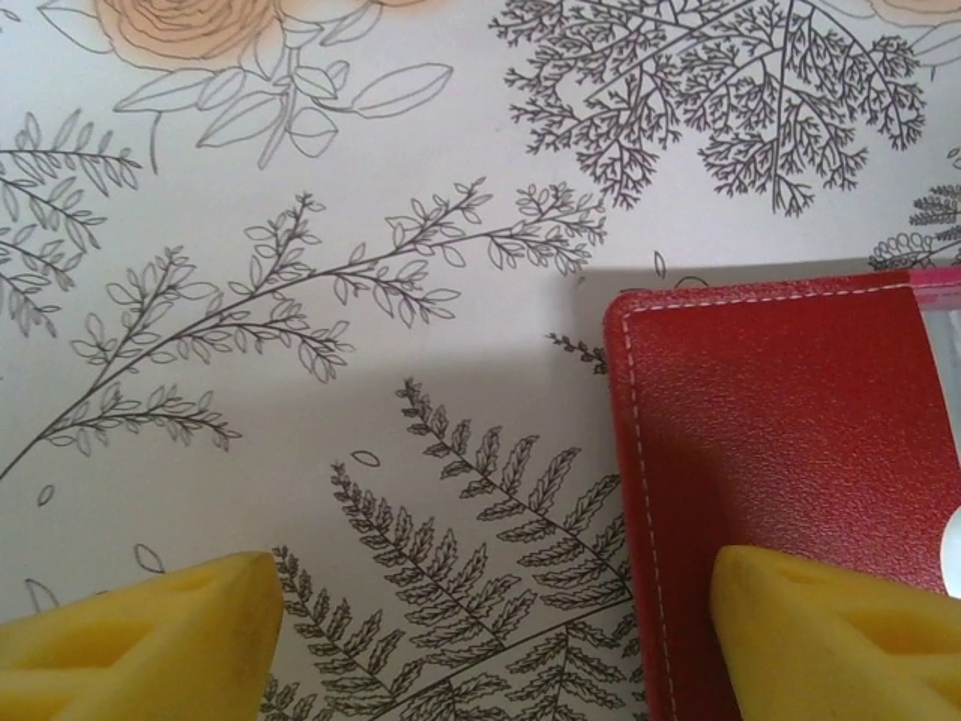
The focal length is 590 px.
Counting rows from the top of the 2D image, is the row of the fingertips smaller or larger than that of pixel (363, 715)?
Smaller
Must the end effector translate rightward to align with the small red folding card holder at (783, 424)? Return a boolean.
True
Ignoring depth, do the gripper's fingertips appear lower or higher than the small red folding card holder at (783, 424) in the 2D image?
Lower
